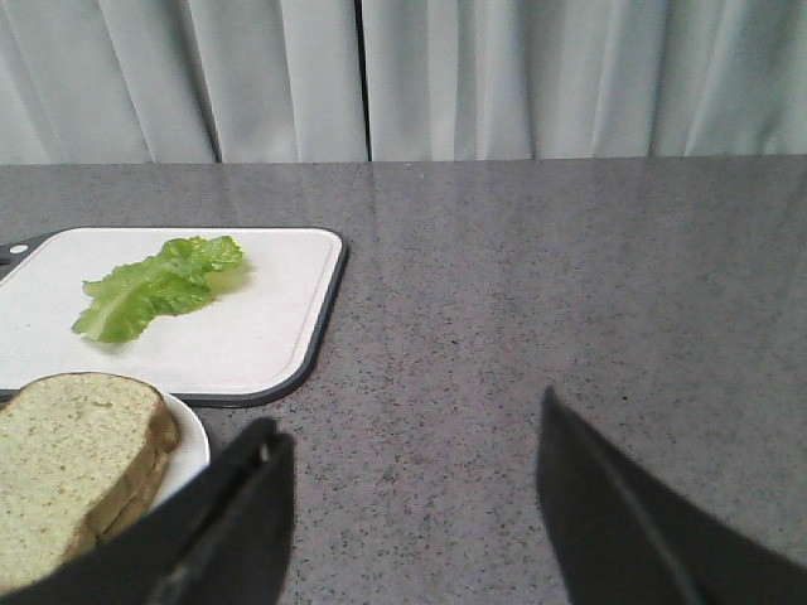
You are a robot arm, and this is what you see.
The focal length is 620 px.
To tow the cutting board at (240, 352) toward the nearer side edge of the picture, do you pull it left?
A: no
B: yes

B: yes

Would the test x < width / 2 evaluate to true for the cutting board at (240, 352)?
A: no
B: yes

B: yes

